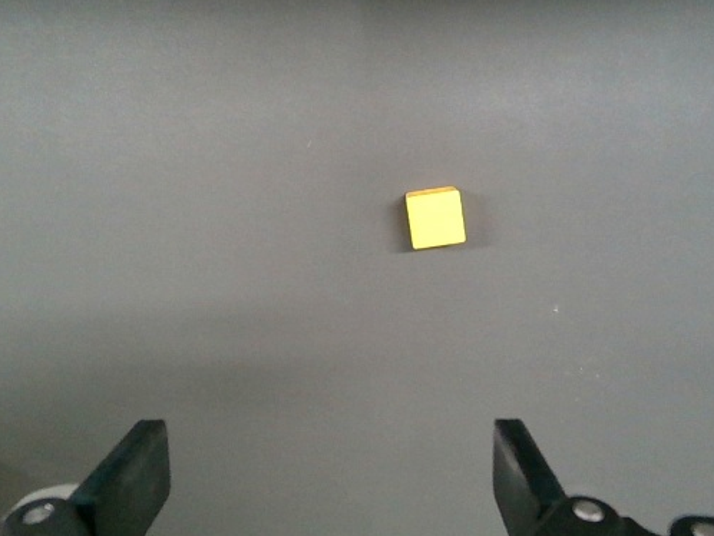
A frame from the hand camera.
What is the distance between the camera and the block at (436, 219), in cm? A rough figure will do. I'd estimate 52 cm.
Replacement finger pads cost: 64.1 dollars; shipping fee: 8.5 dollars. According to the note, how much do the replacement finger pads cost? The replacement finger pads cost 64.1 dollars.
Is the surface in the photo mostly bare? Yes, most of the surface is empty.
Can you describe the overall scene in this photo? A single yellow block sits on a plain grey surface, casting soft shadows on either side. Two black gripper fingers reach in from the bottom corners of the view.
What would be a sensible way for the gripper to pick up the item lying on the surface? Line the fingers up with two opposite sides of the item, then close them gently and lift straight up.
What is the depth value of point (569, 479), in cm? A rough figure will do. 62 cm, roughly.
